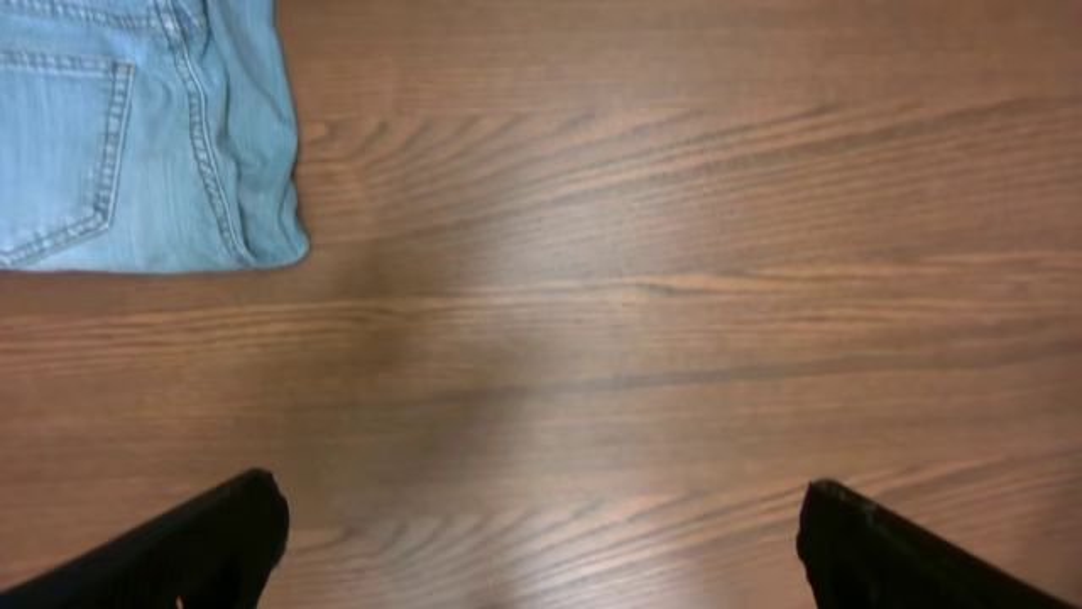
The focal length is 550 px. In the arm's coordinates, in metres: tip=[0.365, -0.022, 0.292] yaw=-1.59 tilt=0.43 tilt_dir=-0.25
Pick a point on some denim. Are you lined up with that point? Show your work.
Denim: pixel (147, 120)
Where the gripper would land: (496, 338)
Offset right in the picture ≈ -0.217 m
Offset up in the picture ≈ 0.136 m
Picture right, in the arm's axes = (cos(yaw), sin(yaw)) = (cos(-1.59), sin(-1.59)) = (-0.019, -1.000)
Picture up, in the arm's axes = (-sin(yaw), cos(yaw)) = (1.000, -0.019)
Move = offset right × picture right + offset up × picture up = -0.217 × (-0.019, -1.000) + 0.136 × (1.000, -0.019) = (0.140, 0.214) m
New position = tip + move = (0.365, -0.022) + (0.140, 0.214) = (0.505, 0.192) m
Distance to move = √(0.140² + 0.214²) = 0.256 m
Lined up (within 0.02 m)? 0.256 ≥ 0.02, so no
